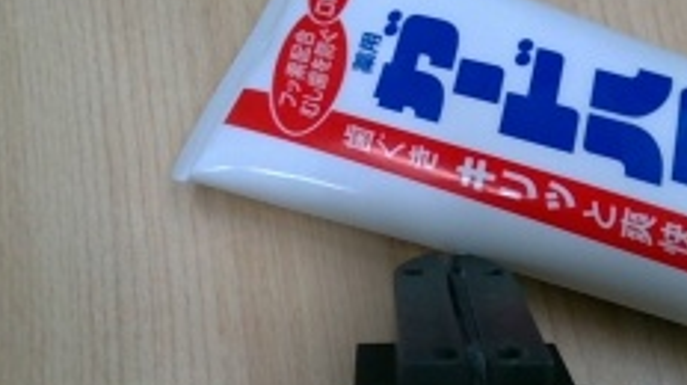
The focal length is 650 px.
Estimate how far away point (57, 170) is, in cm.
11.5
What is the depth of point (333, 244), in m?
0.116
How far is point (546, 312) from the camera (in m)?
0.115
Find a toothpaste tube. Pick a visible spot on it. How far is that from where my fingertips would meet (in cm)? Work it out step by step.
Where the fingertips would meet: pixel (446, 297), depth ~ 11.2 cm
Toothpaste tube: pixel (436, 114), depth ~ 10.5 cm
Ahead = object depth - fingertip depth = 10.5 - 11.2 = -0.7 cm
Right of the fingertips ~ -0.2 cm
Down from the fingertips ~ -3.0 cm
Straight-line distance = sqrt(ahead**2 + right**2 + down**2) = sqrt((-0.7)**2 + (-0.2)**2 + (-3.0)**2) = 3.1 cm
